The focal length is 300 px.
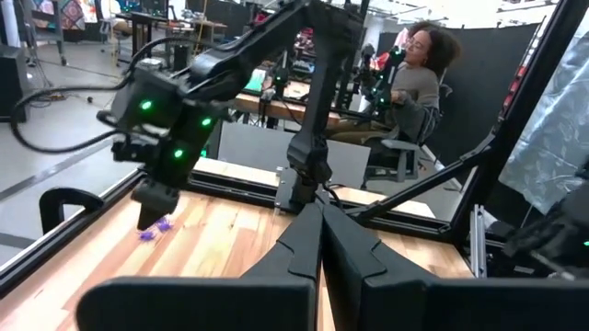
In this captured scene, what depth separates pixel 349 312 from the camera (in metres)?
0.07

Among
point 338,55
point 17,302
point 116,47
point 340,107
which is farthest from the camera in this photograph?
point 116,47

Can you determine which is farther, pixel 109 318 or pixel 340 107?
pixel 340 107

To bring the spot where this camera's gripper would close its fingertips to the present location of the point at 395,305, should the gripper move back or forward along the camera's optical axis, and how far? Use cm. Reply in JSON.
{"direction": "back", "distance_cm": 6.3}

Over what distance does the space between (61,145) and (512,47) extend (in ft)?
13.39

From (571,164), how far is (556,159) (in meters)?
0.12

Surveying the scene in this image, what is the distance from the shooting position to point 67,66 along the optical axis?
4373mm

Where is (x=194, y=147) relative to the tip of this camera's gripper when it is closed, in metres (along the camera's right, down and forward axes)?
(-0.152, -0.047, 0.306)

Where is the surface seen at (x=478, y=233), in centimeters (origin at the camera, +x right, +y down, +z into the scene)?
(38.3, 13.9, 62.3)

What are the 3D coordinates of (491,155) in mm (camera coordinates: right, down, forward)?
(392, -24, 592)

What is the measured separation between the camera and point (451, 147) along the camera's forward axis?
3343mm

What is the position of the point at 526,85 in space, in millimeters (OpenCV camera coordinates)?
(420, -149, 537)

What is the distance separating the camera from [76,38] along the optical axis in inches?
215.68

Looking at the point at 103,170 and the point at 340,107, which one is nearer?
the point at 340,107

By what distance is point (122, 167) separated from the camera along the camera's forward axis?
7.786ft

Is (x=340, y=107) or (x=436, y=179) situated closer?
(x=436, y=179)

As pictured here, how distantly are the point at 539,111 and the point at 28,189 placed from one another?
11.883 ft

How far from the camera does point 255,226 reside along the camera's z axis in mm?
602

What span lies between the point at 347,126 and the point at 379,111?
0.22m

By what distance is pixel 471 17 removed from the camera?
4.24 meters

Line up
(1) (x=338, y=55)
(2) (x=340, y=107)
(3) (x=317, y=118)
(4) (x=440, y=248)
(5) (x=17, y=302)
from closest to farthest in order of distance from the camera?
(5) (x=17, y=302) < (1) (x=338, y=55) < (3) (x=317, y=118) < (4) (x=440, y=248) < (2) (x=340, y=107)

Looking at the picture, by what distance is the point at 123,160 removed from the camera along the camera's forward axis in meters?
0.41

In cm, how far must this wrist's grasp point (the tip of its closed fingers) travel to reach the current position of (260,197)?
57.6

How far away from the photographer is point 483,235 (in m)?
0.62

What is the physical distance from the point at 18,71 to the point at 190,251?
3253 millimetres

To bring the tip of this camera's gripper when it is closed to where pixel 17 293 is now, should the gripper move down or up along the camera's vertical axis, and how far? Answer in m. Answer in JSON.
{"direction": "down", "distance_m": 0.140}

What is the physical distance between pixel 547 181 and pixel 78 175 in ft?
10.81
